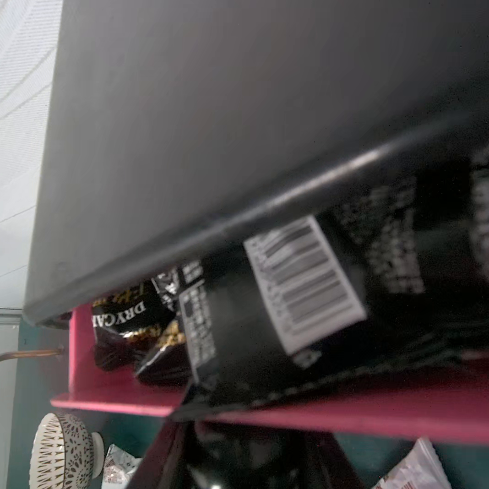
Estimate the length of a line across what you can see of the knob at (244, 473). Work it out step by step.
True size ≈ 2.6 cm
Edges: (188, 467), (296, 479)
Apparent size = √((296 − 188)² + (479 − 467)²) = 109 px
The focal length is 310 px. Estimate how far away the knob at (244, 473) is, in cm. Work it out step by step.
Distance = focal length × true size ÷ apparent size = 310 × 2.6 ÷ 109 = 7.4 cm
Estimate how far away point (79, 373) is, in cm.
13.2
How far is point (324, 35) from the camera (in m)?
0.048
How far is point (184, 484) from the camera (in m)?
0.076
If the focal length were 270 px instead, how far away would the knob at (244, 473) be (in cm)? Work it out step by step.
Distance = focal length × true size ÷ apparent size = 270 × 2.6 ÷ 109 = 6.4 cm
